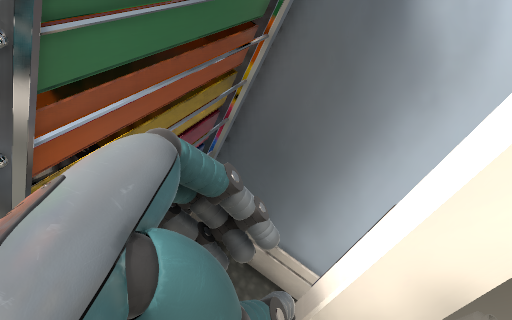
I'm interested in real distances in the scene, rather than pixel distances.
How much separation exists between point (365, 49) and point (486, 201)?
404mm

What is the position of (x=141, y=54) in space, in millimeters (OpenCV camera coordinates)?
(-94, -87, 302)

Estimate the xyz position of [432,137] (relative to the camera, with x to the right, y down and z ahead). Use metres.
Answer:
(0.255, -0.032, 0.529)

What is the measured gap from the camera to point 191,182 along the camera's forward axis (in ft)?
0.513

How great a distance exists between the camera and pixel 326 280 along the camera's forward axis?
0.704 ft

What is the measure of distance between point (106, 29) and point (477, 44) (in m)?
0.434

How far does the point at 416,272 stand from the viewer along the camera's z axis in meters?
0.187

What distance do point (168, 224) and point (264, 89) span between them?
0.447 metres

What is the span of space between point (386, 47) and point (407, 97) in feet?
0.251

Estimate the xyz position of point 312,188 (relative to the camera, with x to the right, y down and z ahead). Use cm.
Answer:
(10.1, 5.1, 65.7)

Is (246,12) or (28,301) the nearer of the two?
(28,301)

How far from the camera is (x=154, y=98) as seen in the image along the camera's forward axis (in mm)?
372

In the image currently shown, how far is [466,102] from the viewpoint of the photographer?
1.609ft

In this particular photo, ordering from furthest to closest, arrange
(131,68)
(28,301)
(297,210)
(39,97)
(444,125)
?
(297,210), (444,125), (131,68), (39,97), (28,301)

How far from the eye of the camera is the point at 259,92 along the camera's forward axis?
2.014 ft

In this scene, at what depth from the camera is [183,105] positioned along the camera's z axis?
45.2cm

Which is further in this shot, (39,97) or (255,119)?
(255,119)

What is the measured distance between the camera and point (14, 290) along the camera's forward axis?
6.9cm

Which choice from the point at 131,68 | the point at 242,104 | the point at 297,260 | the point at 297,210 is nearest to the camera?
the point at 131,68

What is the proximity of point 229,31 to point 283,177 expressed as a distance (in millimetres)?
273

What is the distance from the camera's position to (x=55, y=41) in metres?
0.215

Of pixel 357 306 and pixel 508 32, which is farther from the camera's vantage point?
pixel 508 32
